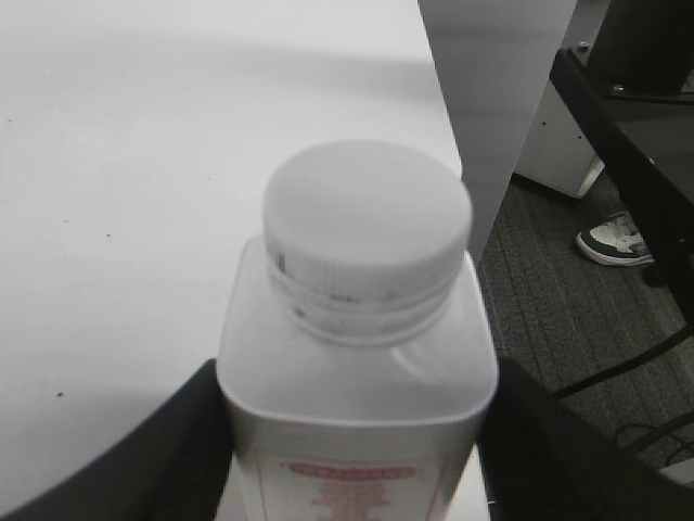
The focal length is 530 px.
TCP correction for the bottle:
0.001 m to the left; 0.019 m up
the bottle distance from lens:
0.099 m
